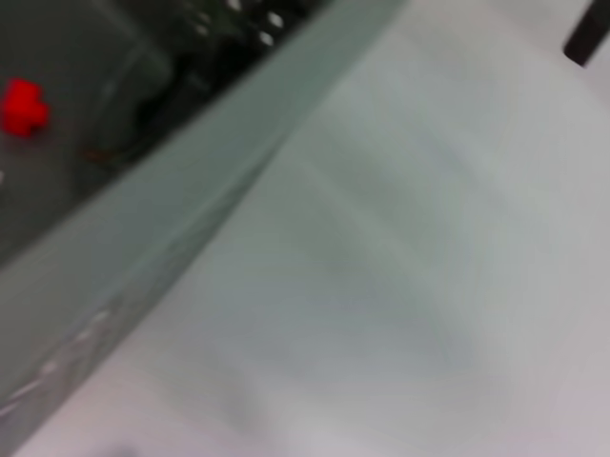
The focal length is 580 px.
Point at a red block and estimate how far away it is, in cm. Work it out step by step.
Position in the image: (24, 111)
Endpoints: (17, 134), (34, 84)
Apparent size = sqrt((34 - 17)**2 + (134 - 84)**2) = 53 px
Real size ~ 2.2 cm
Depth = focal length * real size / apparent size = 580 * 2.2 / 53 = 24.1 cm
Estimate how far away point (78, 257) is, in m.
0.068
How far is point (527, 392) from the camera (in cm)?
28.9
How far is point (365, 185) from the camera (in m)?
0.305
